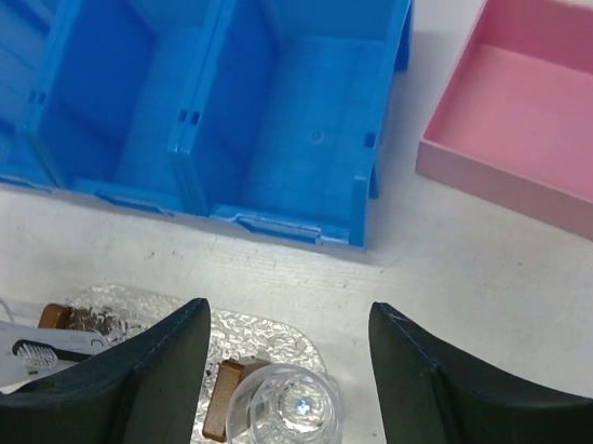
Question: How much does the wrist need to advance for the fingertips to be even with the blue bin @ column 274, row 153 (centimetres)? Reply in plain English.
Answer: The fingertips would draw level with the blue bin @ column 274, row 153 after a forward move of 27.9 cm.

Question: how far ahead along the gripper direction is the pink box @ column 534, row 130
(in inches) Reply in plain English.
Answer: Moving straight along its axis, the tool tip reaches the level of the pink box @ column 534, row 130 after 10.1 in.

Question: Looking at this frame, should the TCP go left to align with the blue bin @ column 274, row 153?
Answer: Yes

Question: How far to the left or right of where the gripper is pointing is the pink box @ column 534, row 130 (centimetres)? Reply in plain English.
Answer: The horizontal offset in the image from the tool tip to the pink box @ column 534, row 130 is 22.1 cm to the right.

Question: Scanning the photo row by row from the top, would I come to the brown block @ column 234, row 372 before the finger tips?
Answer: No.

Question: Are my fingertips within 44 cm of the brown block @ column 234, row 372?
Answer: Yes

